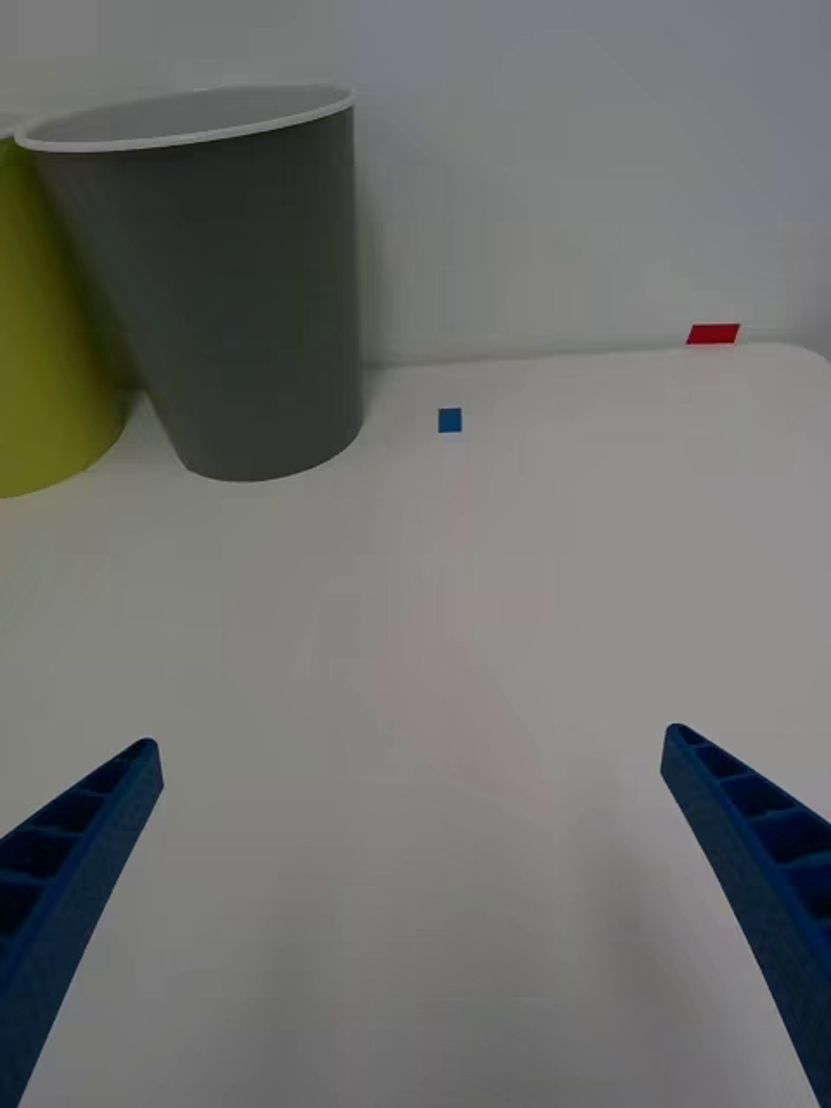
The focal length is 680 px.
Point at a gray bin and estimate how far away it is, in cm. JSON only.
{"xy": [225, 286], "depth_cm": 39.9}
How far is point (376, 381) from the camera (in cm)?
61.0
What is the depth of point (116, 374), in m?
0.58
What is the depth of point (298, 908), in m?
0.27
